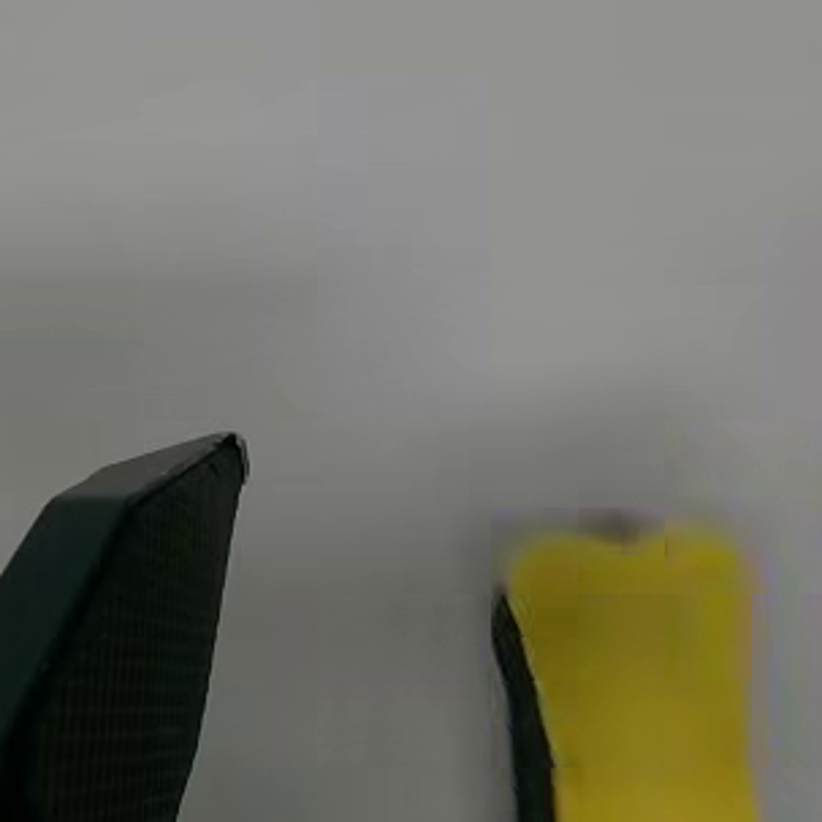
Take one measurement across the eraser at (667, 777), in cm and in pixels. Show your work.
Physical span ≈ 3.5 cm
Edge pixels: (514, 784), (752, 774)
Apparent span = √((752 - 514)² + (784 - 774)²) = 238 px
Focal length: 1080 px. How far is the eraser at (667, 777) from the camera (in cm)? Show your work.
Depth = focal length × physical span / apparent span = 1080 × 3.5 / 238 = 15.9 cm
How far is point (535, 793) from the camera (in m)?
0.16
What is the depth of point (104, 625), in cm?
7.0
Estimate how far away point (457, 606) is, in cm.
18.3
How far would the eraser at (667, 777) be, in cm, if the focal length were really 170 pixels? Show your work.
Depth = focal length × physical span / apparent span = 170 × 3.5 / 238 = 2.5 cm
